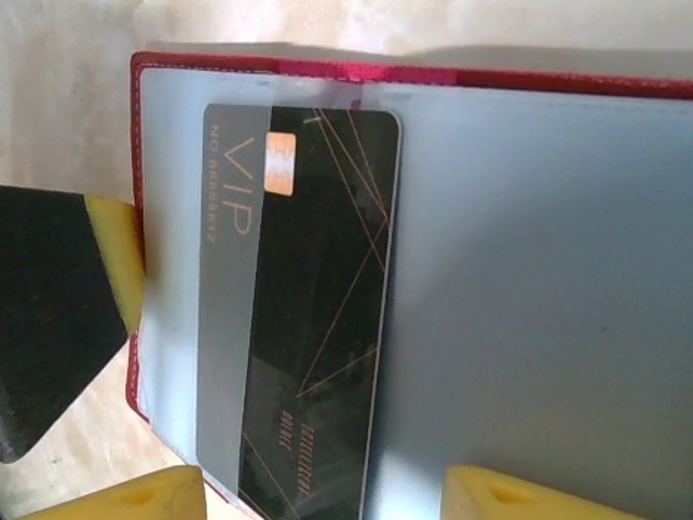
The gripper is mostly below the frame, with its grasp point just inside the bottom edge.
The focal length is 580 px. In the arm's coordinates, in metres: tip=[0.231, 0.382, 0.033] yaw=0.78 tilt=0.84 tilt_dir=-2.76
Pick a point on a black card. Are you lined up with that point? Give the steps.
Black card: pixel (318, 210)
Going straight down, the gripper lands at: (379, 466)
Error right in the image ≈ -0.012 m
Error up in the image ≈ 0.044 m
Image right, in the arm's axes = (cos(yaw), sin(yaw)) = (cos(0.78), sin(0.78)) = (0.711, 0.703)
Image up, in the arm's axes = (-sin(yaw), cos(yaw)) = (-0.703, 0.711)
Move = error right × image right + error up × image up = -0.012 × (0.711, 0.703) + 0.044 × (-0.703, 0.711) = (-0.039, 0.023) m
Target = tip + move = (0.231, 0.382) + (-0.039, 0.023) = (0.192, 0.405) m
Length of the move = √((-0.039)² + 0.023²) = 0.045 m
Lined up (within 0.02 m)? 0.045 ≥ 0.02, so no
